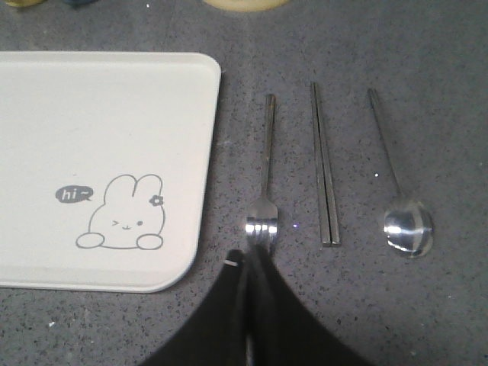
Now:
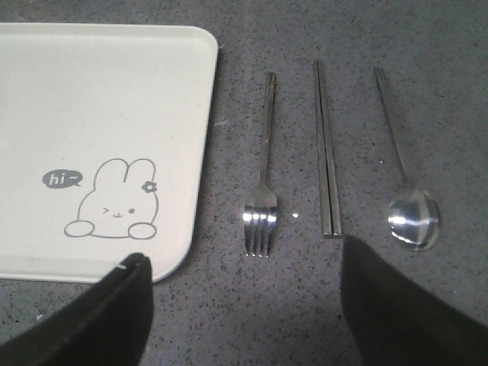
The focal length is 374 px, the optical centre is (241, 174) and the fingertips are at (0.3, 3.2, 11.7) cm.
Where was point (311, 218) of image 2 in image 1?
[310, 228]
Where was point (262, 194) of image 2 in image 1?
[264, 206]
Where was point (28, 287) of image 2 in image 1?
[41, 295]
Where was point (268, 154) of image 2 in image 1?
[269, 169]
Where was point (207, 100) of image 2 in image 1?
[210, 120]
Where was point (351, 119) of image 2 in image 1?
[346, 136]
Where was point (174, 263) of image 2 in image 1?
[180, 271]
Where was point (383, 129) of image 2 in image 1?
[377, 144]
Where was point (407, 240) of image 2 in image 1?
[403, 248]
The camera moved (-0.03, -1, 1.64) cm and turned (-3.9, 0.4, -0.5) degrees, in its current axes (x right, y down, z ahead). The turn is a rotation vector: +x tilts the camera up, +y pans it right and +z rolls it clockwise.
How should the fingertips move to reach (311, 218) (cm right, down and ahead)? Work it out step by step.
Same point in image 1: (310, 228)
Lens distortion: small
Corrected for the turn = (310, 228) rotated by (3.9, -0.4, 0.5) degrees = (306, 203)
Disparity in y = 203 − 218 = -15 px
Pixels from centre = 203 − 174 = 29 px
Depth = (focal length × move down − pixels from centre × move ahead) ÷ disparity = (374 × (-1) − 29 × 1.64) ÷ (-15) = (-374 − 47.56) ÷ (-15) = -421.56 ÷ (-15) = 28.1 cm
Right of the camera = (x − centre x) × depth ÷ focal length = (311 − 241) × 28.1 ÷ 374 = 5.3 cm
Down from the camera = (y − centre y) × depth ÷ focal length = (218 − 174) × 28.1 ÷ 374 = 3.3 cm
From the fingertips = (right, down, depth) − fingertips = (5.3, 3.3, 28.1) − (0.3, 3.2, 11.7) = (5.0, 0.1, 16.4) cm
Between the fingers? no
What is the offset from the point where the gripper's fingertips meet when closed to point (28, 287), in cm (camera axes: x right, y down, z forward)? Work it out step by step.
Same point in image 1: (41, 295)
Lens distortion: small
Corrected for the turn = (41, 295) rotated by (3.9, -0.4, 0.5) degrees = (41, 266)
Disparity in y = 266 − 287 = -21 px
Pixels from centre = 266 − 174 = 92 px
Depth = (focal length × move down − pixels from centre × move ahead) ÷ disparity = (374 × (-1) − 92 × 1.64) ÷ (-21) = (-374 − 150.88) ÷ (-21) = -524.88 ÷ (-21) = 25.0 cm
Right of the camera = (x − centre x) × depth ÷ focal length = (28 − 241) × 25.0 ÷ 374 = -14.2 cm
Down from the camera = (y − centre y) × depth ÷ focal length = (287 − 174) × 25.0 ÷ 374 = 7.6 cm
From the fingertips = (right, down, depth) − fingertips = (-14.2, 7.6, 25.0) − (0.3, 3.2, 11.7) = (-14.5, 4.4, 13.3) cm
Between the fingers? no
